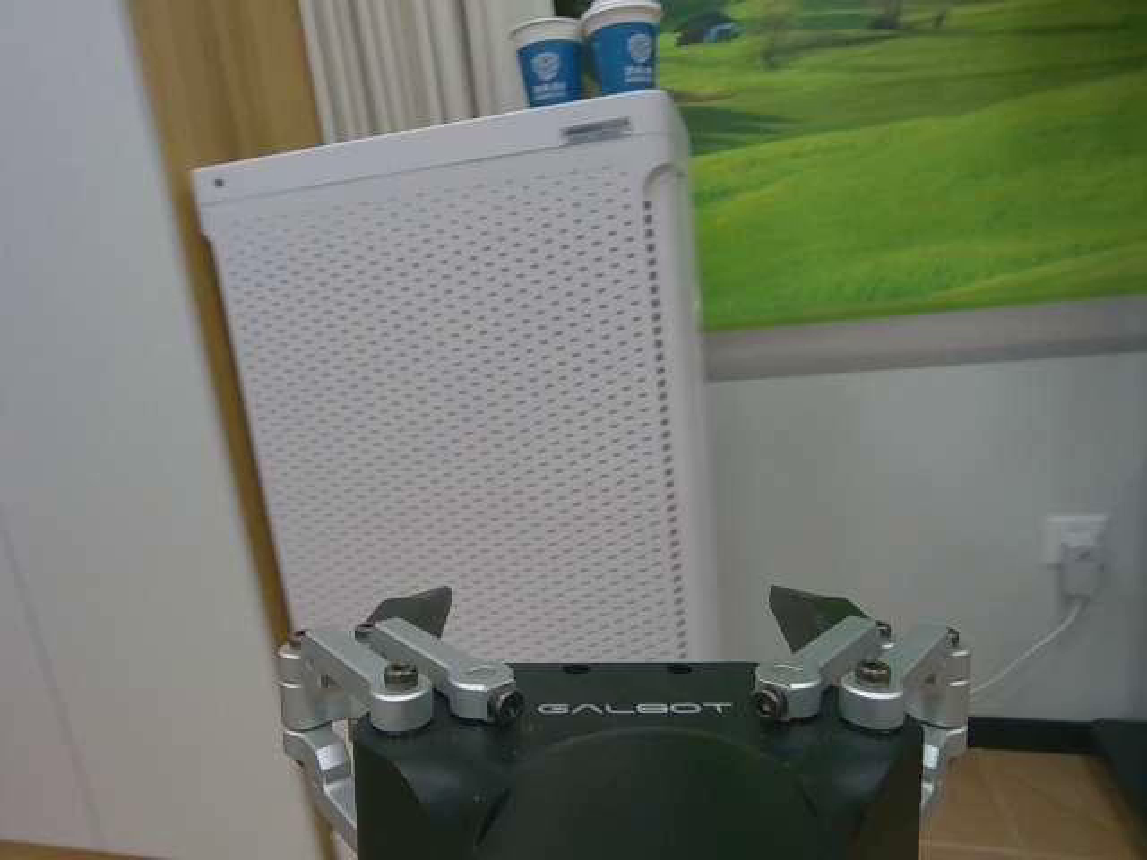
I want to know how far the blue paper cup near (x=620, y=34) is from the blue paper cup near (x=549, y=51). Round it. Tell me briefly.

Just about 9 centimeters.

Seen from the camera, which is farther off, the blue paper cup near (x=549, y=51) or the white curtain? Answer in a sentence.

The farther one is the white curtain.

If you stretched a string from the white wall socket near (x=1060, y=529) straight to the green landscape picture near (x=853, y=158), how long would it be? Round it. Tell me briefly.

Around 68 centimeters.

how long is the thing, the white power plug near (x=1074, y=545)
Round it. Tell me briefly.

About 13 centimeters.

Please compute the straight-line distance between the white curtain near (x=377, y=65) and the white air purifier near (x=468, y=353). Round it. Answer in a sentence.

It's about 59 centimeters.

